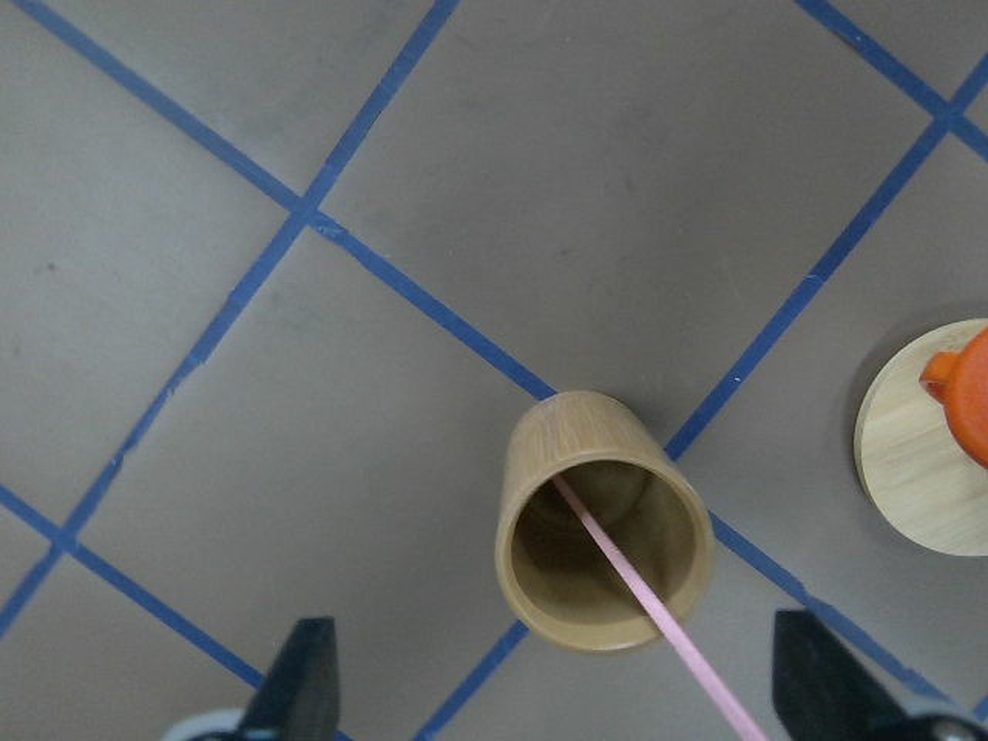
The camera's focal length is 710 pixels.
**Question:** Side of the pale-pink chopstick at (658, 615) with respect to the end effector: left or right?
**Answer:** Right.

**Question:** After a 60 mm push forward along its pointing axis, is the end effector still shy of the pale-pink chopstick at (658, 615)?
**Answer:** Yep.

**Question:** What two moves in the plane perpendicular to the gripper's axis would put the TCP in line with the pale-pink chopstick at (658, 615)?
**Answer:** 48 mm to the right; 42 mm down.

